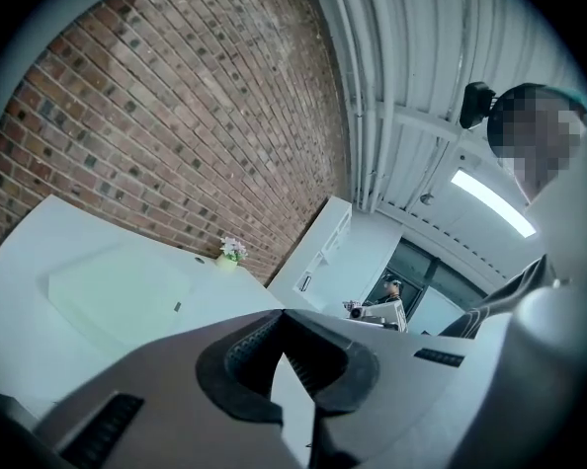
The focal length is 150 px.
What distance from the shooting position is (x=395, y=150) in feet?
5.43

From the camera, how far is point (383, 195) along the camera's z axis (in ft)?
8.57

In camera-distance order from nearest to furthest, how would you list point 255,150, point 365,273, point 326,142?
point 255,150 < point 326,142 < point 365,273

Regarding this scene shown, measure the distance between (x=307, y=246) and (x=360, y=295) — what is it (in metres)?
1.51

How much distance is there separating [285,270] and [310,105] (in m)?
1.55

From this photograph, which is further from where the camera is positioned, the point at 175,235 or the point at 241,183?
the point at 241,183

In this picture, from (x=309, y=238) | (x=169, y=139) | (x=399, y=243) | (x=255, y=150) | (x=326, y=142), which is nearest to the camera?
(x=169, y=139)

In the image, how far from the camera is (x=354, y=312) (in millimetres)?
238

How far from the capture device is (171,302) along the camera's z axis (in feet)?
1.13

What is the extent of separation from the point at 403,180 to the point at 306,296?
2.27 metres

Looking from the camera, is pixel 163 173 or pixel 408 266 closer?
pixel 163 173

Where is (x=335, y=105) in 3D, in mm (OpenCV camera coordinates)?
(392, -1167, 1076)

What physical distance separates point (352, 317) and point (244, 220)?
35.14 inches

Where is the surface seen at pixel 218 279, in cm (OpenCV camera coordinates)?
(-38.1, 23.4, 69.1)

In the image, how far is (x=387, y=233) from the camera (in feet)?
8.50

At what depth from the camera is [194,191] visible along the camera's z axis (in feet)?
2.02

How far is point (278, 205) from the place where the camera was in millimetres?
1181

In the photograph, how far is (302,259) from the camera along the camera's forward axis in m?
1.61

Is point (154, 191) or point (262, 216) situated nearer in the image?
point (154, 191)

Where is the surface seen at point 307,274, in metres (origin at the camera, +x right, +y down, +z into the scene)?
(0.168, 0.471, 1.690)

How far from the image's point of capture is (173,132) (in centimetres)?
41.7

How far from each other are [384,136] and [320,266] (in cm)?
213.6

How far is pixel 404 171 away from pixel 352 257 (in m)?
1.64
